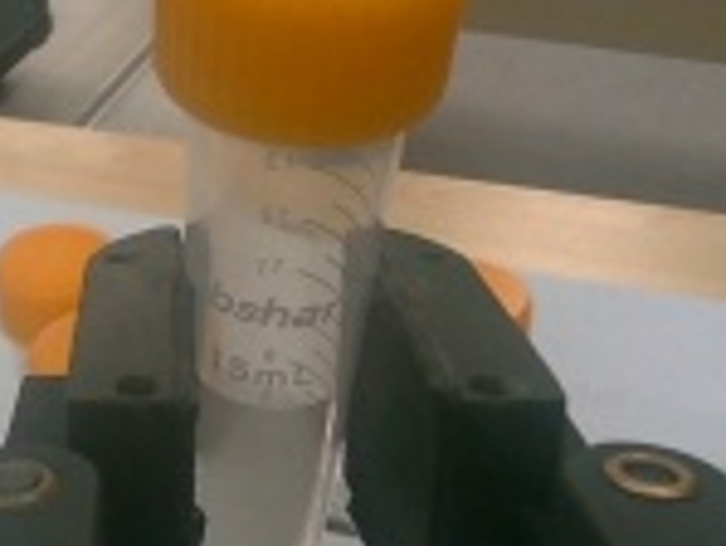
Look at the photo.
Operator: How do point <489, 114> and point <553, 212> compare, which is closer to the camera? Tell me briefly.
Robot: Between point <553, 212> and point <489, 114>, the nearer to the camera turns out to be point <553, 212>.
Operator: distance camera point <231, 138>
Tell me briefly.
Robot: Point <231, 138> appears at a camera distance of 0.07 metres.
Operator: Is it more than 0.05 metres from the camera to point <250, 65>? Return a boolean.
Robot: True
